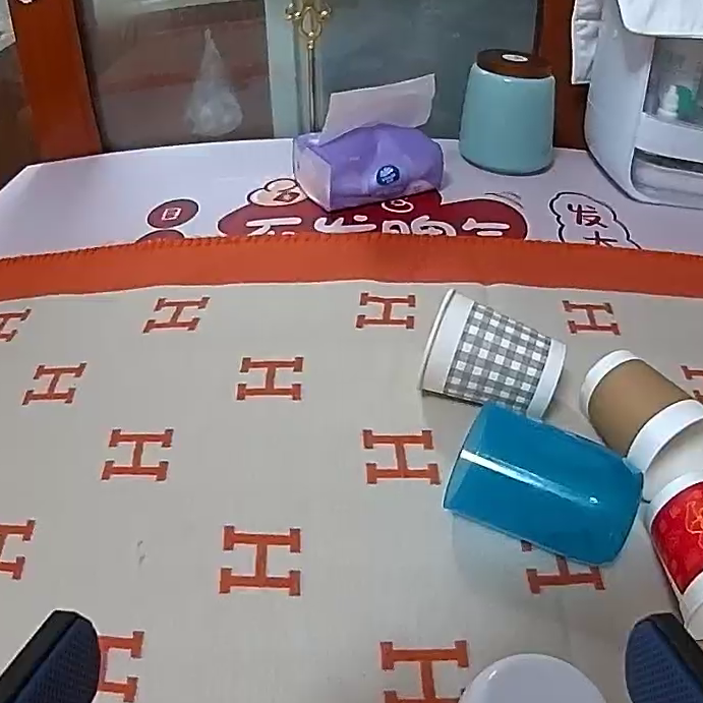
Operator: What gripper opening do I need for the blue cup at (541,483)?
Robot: Approximately 2.5 inches.
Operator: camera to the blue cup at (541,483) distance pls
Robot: Around 12.6 inches.
